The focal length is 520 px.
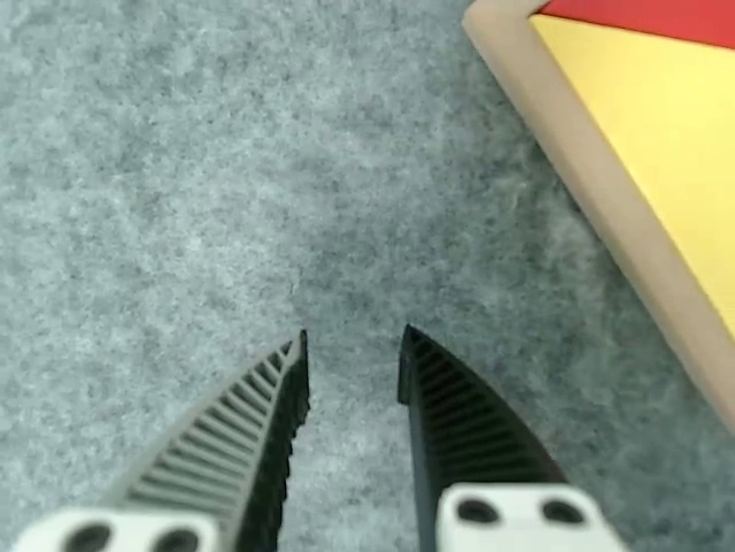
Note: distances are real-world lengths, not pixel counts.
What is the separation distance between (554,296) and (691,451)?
48 millimetres

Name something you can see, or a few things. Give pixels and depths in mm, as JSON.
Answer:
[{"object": "yellow triangle", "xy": [666, 127], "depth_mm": 112}]

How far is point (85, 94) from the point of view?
4.91 inches

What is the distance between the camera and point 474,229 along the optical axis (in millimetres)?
121

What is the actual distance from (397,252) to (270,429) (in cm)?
5.2

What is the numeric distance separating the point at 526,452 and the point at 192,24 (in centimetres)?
11.6

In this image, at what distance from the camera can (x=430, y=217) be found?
0.398ft

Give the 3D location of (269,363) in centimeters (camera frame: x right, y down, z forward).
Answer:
(-2.0, 1.8, 10.8)

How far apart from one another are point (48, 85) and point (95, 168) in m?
0.02

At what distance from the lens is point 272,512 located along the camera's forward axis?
8.7 cm

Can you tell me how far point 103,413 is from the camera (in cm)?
13.1

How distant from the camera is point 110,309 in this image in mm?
129

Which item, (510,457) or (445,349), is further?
(445,349)

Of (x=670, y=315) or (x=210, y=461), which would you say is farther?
(x=670, y=315)

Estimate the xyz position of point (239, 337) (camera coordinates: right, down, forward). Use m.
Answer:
(-0.031, 0.014, 0.127)

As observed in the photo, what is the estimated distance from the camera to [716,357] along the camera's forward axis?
11.8 cm

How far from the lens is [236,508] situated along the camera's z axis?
0.246 feet
